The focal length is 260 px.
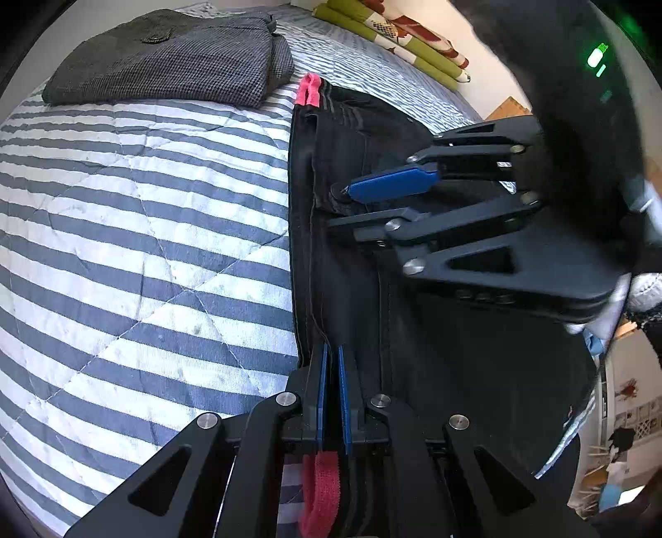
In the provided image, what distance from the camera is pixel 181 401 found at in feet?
0.287

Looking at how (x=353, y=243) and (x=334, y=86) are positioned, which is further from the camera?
(x=334, y=86)

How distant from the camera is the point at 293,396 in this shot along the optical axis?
78mm

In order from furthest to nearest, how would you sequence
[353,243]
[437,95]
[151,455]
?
[437,95], [353,243], [151,455]

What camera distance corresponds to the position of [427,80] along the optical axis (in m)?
0.842

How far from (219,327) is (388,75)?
0.678 meters

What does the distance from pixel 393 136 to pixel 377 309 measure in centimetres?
21.6

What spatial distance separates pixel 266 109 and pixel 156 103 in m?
0.104

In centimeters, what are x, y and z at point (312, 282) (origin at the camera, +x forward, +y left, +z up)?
(13.7, 0.9, -0.1)

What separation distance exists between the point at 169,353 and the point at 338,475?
0.308 ft

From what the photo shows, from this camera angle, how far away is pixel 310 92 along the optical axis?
0.707 feet

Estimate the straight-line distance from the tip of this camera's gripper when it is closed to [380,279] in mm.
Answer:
55

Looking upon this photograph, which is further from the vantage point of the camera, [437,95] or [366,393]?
[437,95]

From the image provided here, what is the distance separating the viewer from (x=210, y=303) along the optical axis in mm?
111

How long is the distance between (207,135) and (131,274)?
116 mm

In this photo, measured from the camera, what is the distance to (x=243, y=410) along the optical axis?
0.322 feet

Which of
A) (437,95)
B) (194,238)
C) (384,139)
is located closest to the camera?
(194,238)

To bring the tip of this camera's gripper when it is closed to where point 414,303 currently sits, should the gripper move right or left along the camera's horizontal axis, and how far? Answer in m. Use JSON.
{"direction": "right", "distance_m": 0.056}

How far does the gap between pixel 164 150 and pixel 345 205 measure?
0.135 meters

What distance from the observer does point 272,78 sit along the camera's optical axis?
0.630ft

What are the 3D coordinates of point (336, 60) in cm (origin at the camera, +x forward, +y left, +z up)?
(37.5, -1.3, 44.5)

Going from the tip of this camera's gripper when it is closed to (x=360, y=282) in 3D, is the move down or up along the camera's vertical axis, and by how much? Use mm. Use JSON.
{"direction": "up", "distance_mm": 33}

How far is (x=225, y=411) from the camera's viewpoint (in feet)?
0.310

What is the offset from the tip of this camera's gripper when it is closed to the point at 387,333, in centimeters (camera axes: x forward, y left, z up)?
(1.4, -3.4, 0.3)

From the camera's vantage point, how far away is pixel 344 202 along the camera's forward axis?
0.168 meters

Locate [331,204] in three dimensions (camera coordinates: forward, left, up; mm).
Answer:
(164, -1, 50)

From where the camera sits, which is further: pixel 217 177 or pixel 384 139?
pixel 384 139
